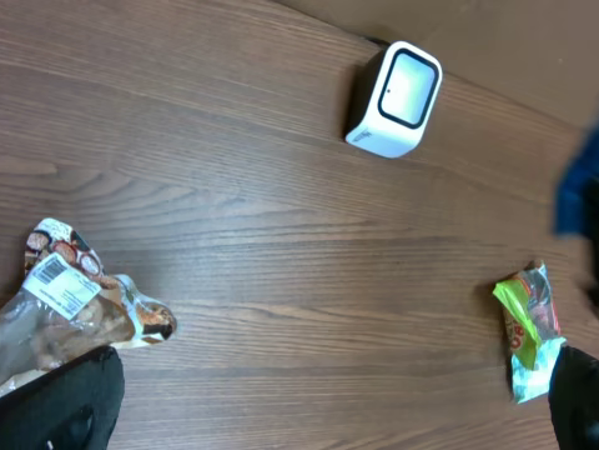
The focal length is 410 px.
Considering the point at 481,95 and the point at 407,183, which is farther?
the point at 481,95

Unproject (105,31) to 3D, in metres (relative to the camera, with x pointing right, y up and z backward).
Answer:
(-0.199, 0.199, -0.432)

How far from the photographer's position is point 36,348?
357 millimetres

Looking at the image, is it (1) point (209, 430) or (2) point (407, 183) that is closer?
(1) point (209, 430)

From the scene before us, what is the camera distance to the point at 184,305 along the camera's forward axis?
0.45 meters

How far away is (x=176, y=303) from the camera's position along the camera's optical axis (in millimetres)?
442

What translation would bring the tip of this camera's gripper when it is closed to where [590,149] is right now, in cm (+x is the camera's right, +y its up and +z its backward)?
(23.3, 9.6, -21.8)

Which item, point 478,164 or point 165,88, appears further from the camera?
point 478,164

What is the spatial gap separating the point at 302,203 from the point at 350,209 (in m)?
0.07

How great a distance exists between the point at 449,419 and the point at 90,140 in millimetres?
594

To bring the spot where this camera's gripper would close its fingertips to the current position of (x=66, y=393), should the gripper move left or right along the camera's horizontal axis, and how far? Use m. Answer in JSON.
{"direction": "left", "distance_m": 0.049}

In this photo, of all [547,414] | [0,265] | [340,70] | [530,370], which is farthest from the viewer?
[530,370]

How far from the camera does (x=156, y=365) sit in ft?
1.41

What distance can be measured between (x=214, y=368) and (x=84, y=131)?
0.28 meters

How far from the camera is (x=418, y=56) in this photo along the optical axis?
0.49m

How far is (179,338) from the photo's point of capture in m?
0.44

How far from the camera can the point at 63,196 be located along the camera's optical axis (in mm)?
407

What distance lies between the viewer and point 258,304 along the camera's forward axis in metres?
0.48

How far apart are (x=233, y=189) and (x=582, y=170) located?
1.142 ft

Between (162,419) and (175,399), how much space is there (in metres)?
0.02

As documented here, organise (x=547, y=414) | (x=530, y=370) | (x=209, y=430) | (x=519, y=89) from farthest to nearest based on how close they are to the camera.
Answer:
(x=519, y=89) → (x=530, y=370) → (x=209, y=430) → (x=547, y=414)

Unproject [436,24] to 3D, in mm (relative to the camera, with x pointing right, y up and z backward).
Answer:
(182, 267, -524)

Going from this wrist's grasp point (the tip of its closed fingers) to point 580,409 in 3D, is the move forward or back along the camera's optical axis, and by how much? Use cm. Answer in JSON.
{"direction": "back", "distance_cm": 2.2}

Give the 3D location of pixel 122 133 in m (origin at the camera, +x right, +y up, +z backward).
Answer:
(-0.181, 0.095, -0.432)

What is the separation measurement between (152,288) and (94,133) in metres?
0.17

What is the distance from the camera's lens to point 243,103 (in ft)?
1.60

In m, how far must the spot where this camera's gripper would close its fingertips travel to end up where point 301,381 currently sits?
0.43
